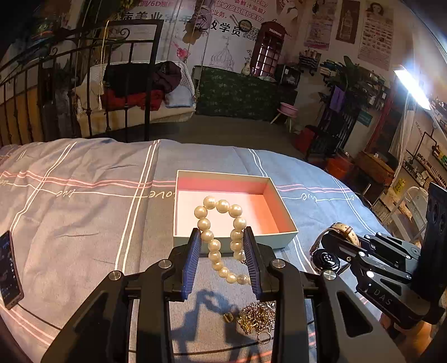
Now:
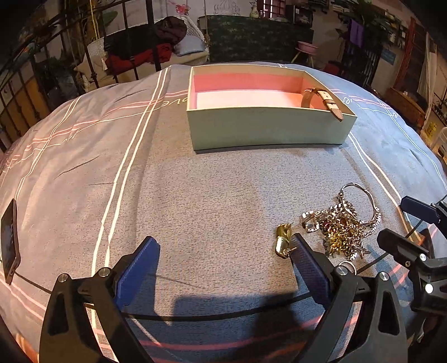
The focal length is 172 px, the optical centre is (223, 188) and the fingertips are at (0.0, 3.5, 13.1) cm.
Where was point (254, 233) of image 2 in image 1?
[209, 313]
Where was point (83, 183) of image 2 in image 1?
[88, 255]
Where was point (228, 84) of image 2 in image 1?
[204, 187]
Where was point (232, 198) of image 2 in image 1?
[198, 292]
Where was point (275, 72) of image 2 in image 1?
[245, 179]
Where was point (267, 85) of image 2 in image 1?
[237, 189]
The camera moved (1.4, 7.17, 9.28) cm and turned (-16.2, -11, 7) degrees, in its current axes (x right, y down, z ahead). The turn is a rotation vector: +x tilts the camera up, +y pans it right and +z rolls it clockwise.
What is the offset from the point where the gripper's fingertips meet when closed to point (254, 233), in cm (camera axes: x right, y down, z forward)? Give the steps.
Match in image 1: (209, 313)
Lens distortion: too large to triangulate
Estimated depth ≈ 12.0 cm
Right of the camera = (x − centre x) × depth ÷ focal length = (254 − 223) × 12.0 ÷ 172 = 2.2 cm
Down from the camera = (y − centre y) × depth ÷ focal length = (233 − 188) × 12.0 ÷ 172 = 3.1 cm
From the fingertips = (right, down, depth) − fingertips = (2.2, 3.1, 12.0) − (0.0, 3.5, 13.1) = (2.2, -0.4, -1.1) cm
Between the fingers? maybe
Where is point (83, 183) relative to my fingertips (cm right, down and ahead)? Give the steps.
Match in image 1: (88, 255)
Lens distortion: large, but it has little effect on this depth
Corrected for the turn = (88, 255) rotated by (16.2, 11, -7) degrees = (146, 210)
Shift in x = 146 − 83 = 63 px
Pixels from centre = 146 − 223 = -77 px
Depth = (focal length × move right − pixels from centre × move ahead) ÷ shift = (172 × 1.4 − (-77) × 9.28) ÷ 63 = (240.8 − (-714.56)) ÷ 63 = 955.36 ÷ 63 = 15.2 cm
Right of the camera ≈ -16.4 cm
Down from the camera ≈ -0.6 cm
From the fingertips = (right, down, depth) − fingertips = (-16.4, -0.6, 15.2) − (0.0, 3.5, 13.1) = (-16.4, -4.1, 2.1) cm
Between the fingers? no
